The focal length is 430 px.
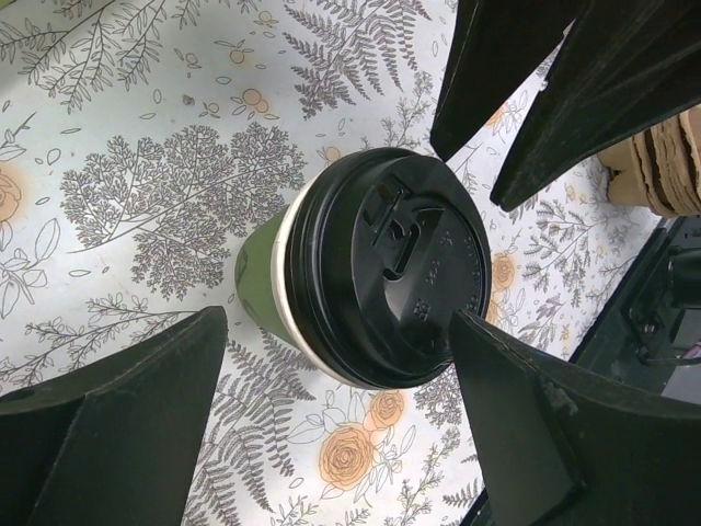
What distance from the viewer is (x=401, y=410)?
29.5 cm

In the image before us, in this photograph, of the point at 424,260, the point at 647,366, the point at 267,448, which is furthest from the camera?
the point at 647,366

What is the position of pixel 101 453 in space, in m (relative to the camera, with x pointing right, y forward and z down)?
(-0.041, 0.072, 0.031)

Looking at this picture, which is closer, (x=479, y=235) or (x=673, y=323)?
(x=479, y=235)

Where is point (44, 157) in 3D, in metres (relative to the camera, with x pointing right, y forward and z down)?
(-0.141, 0.202, -0.052)

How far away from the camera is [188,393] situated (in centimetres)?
11.2

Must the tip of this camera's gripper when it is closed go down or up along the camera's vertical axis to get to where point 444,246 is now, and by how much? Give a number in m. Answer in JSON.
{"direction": "up", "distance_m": 0.025}

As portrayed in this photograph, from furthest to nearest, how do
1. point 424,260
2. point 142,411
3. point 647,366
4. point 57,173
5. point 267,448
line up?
point 647,366
point 267,448
point 57,173
point 424,260
point 142,411

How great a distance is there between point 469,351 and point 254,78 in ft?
0.680

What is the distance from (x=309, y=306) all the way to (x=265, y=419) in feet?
0.481

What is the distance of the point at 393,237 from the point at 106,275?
15.3 centimetres

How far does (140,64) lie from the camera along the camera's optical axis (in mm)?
224

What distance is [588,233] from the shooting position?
407 mm

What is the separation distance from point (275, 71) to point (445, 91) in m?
0.150

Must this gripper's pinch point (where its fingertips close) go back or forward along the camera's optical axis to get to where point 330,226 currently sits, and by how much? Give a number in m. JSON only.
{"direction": "back", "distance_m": 0.020}

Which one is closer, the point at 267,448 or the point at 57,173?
the point at 57,173

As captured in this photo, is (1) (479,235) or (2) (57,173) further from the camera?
(2) (57,173)

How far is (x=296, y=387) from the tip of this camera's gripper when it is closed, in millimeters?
125

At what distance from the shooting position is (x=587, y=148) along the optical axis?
130 millimetres

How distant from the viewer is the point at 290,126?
26.4cm

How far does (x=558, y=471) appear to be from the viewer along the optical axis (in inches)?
2.94

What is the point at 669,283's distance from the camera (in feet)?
1.501

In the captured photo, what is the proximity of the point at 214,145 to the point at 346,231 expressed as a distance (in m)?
0.147

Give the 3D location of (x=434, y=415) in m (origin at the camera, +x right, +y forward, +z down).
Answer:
(0.067, 0.309, 0.107)

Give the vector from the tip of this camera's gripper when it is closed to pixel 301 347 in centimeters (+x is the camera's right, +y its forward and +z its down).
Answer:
(-1.2, -1.1, 0.8)

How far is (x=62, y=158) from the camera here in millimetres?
205

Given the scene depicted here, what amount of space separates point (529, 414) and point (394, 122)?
0.829ft
